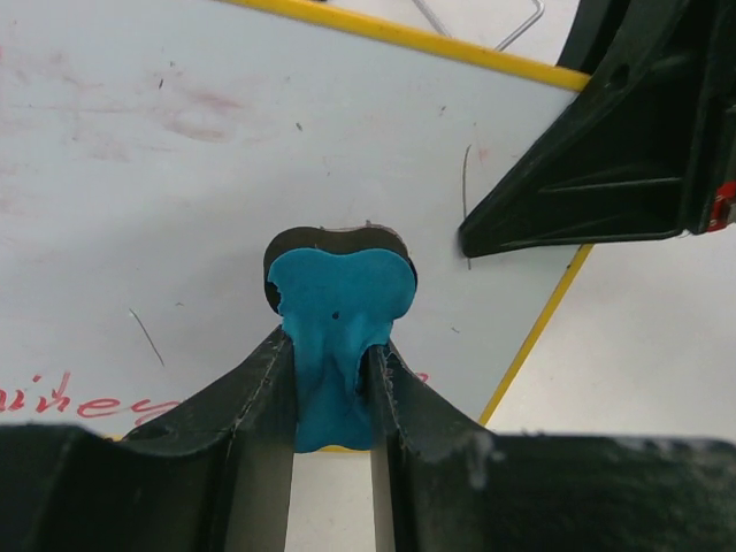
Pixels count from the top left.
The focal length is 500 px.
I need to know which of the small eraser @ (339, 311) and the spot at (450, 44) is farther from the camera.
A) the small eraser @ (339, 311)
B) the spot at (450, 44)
B
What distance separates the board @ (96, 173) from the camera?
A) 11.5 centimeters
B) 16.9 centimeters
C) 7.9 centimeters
B
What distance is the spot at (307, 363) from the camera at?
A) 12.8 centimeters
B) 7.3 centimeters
A
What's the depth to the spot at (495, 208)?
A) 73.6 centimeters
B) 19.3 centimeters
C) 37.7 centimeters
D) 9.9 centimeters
B
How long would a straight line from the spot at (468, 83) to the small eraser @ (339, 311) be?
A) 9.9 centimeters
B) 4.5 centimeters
A
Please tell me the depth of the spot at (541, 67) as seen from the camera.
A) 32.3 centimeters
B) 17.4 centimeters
B
